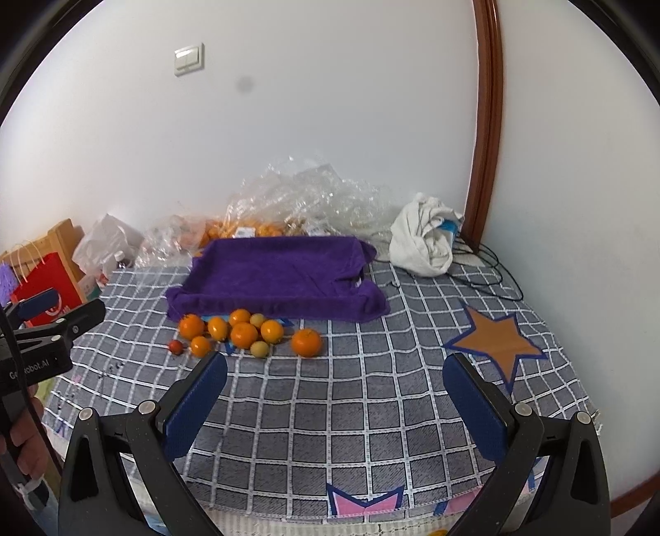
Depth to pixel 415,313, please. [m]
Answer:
0.395m
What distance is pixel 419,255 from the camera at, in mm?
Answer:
453mm
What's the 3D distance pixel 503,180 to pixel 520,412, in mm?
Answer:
684mm
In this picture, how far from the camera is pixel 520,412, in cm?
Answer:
5.9cm
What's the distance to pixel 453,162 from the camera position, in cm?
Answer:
60.6cm
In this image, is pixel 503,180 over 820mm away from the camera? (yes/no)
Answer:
no
